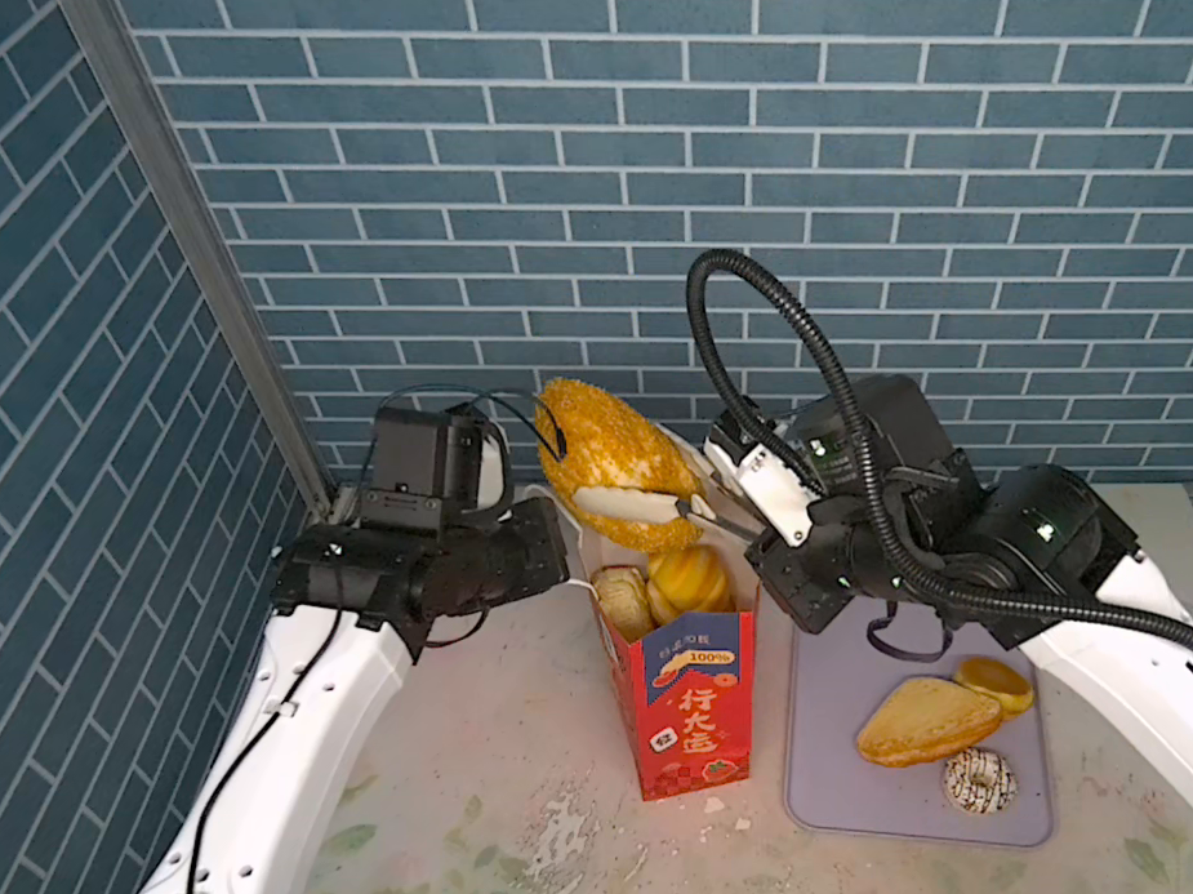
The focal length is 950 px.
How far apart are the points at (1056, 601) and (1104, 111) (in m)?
0.691
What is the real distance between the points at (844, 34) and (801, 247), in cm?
21.1
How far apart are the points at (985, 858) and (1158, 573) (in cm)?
53.3
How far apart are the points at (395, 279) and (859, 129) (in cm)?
52.6
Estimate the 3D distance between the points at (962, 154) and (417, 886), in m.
0.890
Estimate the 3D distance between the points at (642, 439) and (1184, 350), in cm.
72.5
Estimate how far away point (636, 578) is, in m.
0.947
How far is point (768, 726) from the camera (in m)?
1.010
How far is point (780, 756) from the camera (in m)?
0.985
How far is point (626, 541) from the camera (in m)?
0.790
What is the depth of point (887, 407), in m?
0.475
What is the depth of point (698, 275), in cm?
47.9
